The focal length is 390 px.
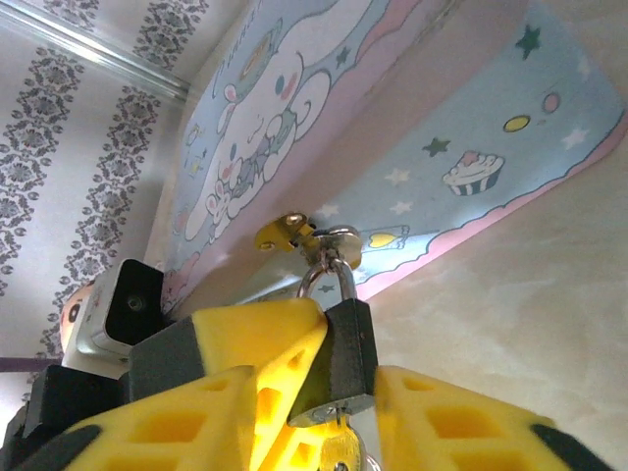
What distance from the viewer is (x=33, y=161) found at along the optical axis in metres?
0.614

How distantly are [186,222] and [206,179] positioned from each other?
2.2 cm

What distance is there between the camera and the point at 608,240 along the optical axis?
103mm

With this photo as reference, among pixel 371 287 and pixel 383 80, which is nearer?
pixel 383 80

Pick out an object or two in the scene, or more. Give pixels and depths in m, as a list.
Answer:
- padlock (348, 353): 0.103 m
- lilac tin (412, 127): 0.093 m

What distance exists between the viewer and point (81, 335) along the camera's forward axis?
16.4cm

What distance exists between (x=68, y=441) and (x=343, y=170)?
81mm

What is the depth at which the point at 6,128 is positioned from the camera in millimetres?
599

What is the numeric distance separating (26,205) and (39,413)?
0.621 meters

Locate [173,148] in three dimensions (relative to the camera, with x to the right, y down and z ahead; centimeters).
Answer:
(-27.4, -17.7, 74.7)

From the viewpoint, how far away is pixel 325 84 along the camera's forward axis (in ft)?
0.335

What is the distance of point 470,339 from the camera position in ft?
0.423

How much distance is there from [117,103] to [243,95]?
2.173ft

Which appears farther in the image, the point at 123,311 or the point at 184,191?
the point at 184,191

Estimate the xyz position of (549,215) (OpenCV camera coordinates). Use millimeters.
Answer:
(73, -8, 118)

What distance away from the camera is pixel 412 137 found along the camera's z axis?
0.096 metres

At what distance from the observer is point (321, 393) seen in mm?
103

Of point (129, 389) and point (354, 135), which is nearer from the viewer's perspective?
point (354, 135)
